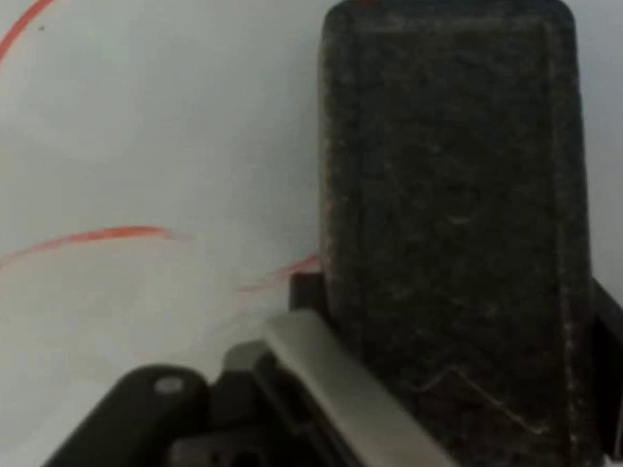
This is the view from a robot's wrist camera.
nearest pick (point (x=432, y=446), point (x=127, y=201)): Point (x=432, y=446)
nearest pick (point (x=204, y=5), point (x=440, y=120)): Point (x=440, y=120)
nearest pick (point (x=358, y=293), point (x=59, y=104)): Point (x=358, y=293)
